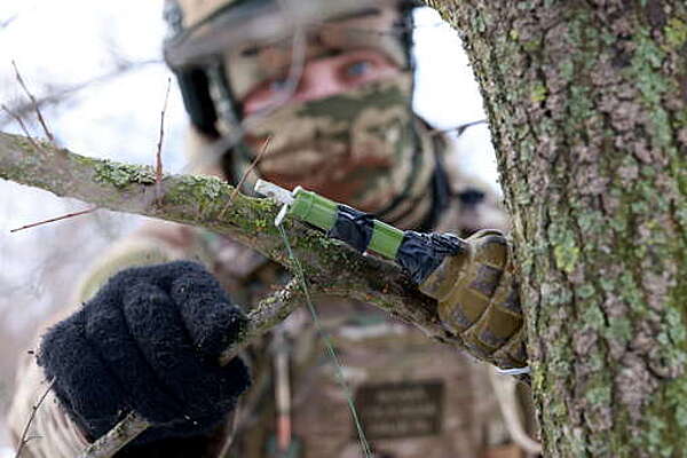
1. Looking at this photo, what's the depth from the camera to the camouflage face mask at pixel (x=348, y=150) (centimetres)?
123.3 cm
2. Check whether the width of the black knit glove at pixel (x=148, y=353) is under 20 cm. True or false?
True
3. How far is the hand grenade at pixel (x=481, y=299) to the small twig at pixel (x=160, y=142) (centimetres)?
15.0 cm
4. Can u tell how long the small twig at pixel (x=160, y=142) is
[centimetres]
4.9 cm
